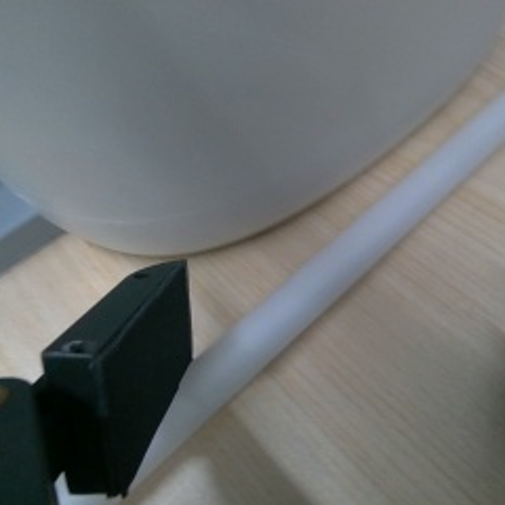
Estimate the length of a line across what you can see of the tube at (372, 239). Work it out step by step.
Actual size: about 1.1 cm
Edges: (355, 221), (385, 253)
Size in the image = sqrt((385 - 355)^2 + (253 - 221)^2) = 44 px
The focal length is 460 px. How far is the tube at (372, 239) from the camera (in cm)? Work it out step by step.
Distance = focal length * actual size / size in the image = 460 * 1.1 / 44 = 11.5 cm
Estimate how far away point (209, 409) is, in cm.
10.0
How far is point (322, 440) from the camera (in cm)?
9.7
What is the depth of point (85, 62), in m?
0.07
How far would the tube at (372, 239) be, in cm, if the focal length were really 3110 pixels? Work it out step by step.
Distance = focal length * actual size / size in the image = 3110 * 1.1 / 44 = 77.8 cm
